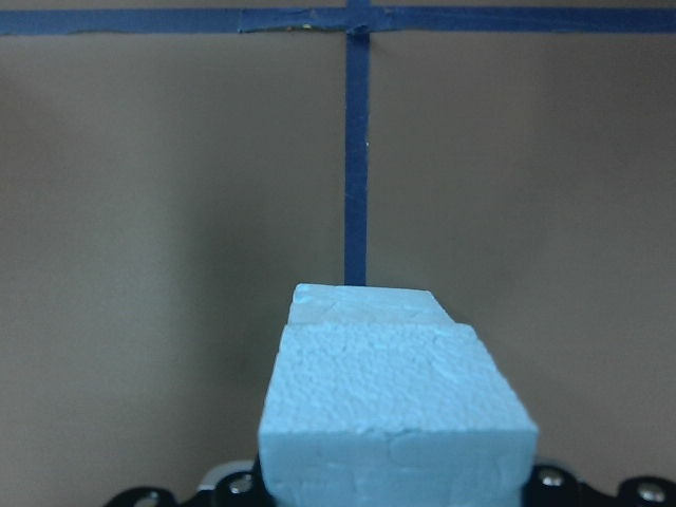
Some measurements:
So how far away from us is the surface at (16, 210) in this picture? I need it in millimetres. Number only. 219
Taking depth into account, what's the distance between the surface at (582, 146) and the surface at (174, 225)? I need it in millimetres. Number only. 184
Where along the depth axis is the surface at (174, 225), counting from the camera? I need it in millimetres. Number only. 220
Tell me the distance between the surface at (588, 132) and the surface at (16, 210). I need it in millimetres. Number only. 256
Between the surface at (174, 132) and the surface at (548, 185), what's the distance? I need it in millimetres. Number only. 166
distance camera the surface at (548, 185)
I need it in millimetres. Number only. 218
